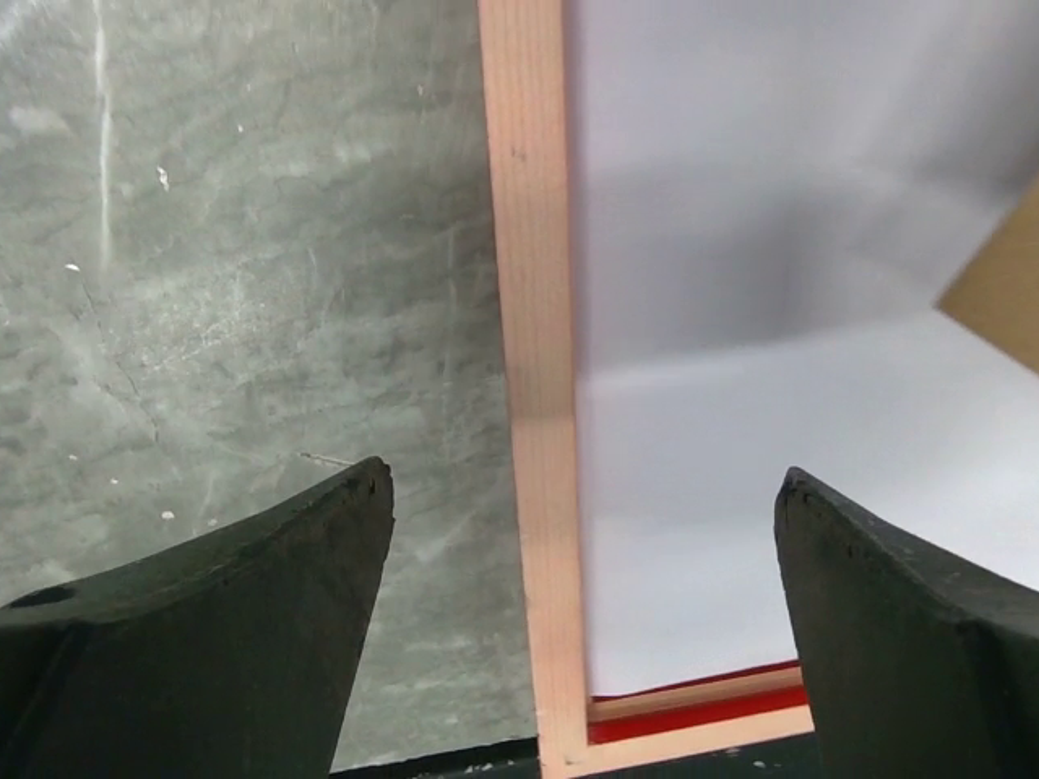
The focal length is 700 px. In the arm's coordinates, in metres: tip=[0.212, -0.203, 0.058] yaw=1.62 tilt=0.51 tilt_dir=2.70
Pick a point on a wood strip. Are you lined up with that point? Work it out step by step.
Wood strip: at (556, 568)
Where the gripper would land: (561, 420)
Offset right in the picture ~ -0.002 m
Offset up in the picture ~ -0.048 m
Picture right, in the arm's axes = (cos(yaw), sin(yaw)) = (cos(1.62), sin(1.62)) = (-0.049, 0.999)
Picture up, in the arm's axes = (-sin(yaw), cos(yaw)) = (-0.999, -0.049)
Move = offset right * picture right + offset up * picture up = -0.002 * (-0.049, 0.999) + (-0.048) * (-0.999, -0.049) = (0.048, 0.000) m
New position = tip + move = (0.212, -0.203) + (0.048, 0.000) = (0.260, -0.203) m
Length of the move = sqrt(0.048**2 + 0.000**2) = 0.048 m
Lined up (within 0.02 m)? 0.048 >= 0.02, so no
